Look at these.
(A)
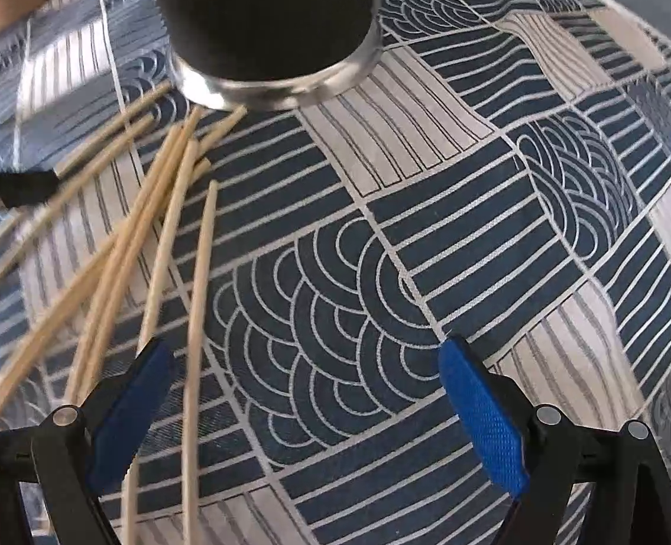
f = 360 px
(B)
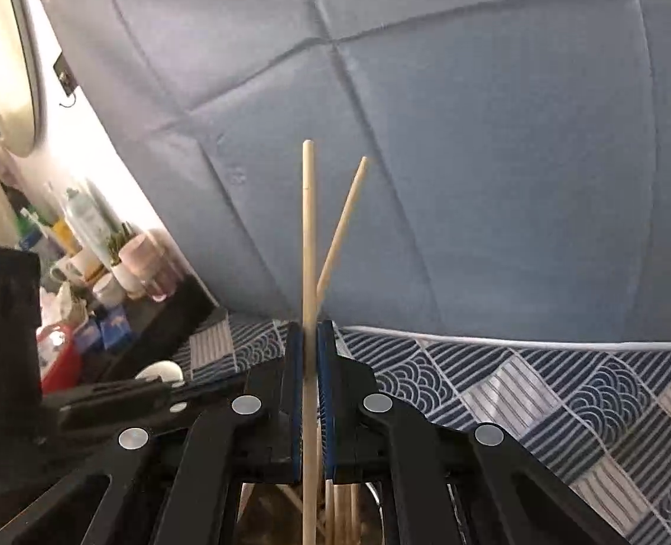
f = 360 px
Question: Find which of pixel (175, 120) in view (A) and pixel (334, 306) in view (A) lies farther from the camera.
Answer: pixel (175, 120) in view (A)

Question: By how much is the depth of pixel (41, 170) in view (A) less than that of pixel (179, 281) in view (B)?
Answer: 42 centimetres

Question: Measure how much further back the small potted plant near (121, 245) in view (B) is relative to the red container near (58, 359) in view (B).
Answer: approx. 15 centimetres

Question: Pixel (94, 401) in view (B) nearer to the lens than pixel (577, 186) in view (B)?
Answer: yes

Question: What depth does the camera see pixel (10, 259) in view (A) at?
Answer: approx. 12 centimetres

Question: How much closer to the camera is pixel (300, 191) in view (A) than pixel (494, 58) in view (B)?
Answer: 4 centimetres

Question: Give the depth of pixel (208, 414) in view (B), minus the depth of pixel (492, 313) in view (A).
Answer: -5 centimetres

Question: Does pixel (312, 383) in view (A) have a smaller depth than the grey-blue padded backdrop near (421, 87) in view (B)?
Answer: yes

